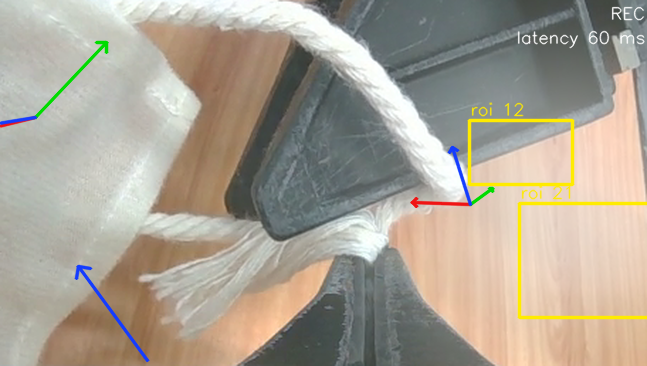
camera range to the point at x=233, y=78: 24.4 centimeters
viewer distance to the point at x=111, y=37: 11.1 centimeters
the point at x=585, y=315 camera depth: 28.4 centimeters
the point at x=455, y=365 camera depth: 7.7 centimeters
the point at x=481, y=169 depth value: 28.8 centimeters
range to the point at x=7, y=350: 12.6 centimeters
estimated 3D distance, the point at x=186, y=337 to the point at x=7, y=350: 7.8 centimeters
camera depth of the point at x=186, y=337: 20.0 centimeters
